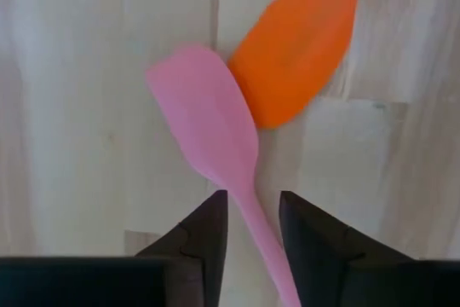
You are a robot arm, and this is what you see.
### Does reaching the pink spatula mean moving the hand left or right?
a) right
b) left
b

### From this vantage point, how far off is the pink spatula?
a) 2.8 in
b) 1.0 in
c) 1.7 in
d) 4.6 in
d

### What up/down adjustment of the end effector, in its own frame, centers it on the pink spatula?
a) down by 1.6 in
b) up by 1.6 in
b

